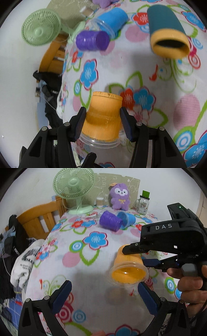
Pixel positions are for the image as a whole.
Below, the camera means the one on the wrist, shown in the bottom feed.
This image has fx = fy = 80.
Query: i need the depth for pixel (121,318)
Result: About 12.4 centimetres.
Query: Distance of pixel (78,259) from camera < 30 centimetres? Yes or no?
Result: Yes.
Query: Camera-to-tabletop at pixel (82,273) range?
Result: Approximately 18.5 centimetres.
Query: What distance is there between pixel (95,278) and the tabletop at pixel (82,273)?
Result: ~3.4 centimetres
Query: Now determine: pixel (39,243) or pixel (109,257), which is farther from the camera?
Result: pixel (39,243)
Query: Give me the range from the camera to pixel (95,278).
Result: Roughly 17.9 centimetres.
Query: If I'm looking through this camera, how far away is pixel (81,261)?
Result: The camera is 20.8 centimetres from pixel (81,261).
